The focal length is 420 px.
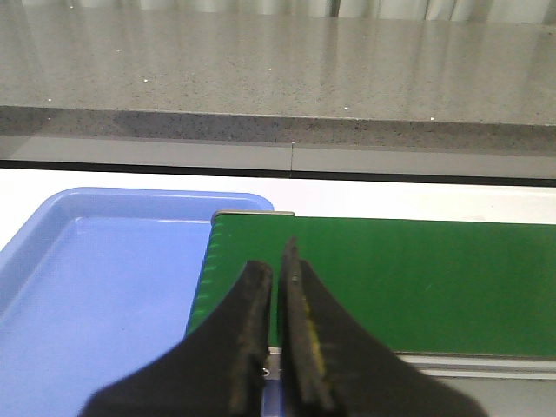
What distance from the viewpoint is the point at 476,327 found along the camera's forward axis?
30.8 cm

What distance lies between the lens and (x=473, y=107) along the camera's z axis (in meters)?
0.60

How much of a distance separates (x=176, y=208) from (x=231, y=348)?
0.46m

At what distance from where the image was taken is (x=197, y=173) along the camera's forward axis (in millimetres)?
621

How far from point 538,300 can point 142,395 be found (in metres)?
0.35

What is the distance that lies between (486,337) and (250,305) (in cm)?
27.2

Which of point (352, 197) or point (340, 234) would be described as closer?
point (340, 234)

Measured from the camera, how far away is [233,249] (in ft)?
1.24

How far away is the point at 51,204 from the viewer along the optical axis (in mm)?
491

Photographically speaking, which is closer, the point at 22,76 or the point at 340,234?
the point at 340,234

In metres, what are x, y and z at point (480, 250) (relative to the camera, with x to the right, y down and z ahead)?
(0.179, 0.054, 0.380)

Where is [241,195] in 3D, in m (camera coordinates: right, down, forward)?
(-0.046, 0.008, 0.514)

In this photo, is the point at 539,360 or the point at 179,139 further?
the point at 179,139

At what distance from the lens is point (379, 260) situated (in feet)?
1.21

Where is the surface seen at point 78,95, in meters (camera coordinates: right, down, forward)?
(-0.277, -0.129, 0.595)

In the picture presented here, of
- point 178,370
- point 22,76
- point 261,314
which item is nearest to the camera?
point 178,370

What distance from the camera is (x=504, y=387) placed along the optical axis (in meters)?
0.32

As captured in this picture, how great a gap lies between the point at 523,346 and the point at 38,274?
437 mm

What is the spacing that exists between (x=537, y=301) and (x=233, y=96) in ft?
1.45

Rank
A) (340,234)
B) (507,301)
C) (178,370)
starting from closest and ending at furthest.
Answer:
(178,370) → (507,301) → (340,234)

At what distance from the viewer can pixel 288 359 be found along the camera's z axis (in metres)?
0.08

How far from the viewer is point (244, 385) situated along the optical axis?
0.06m

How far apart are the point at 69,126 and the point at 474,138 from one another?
1.766ft
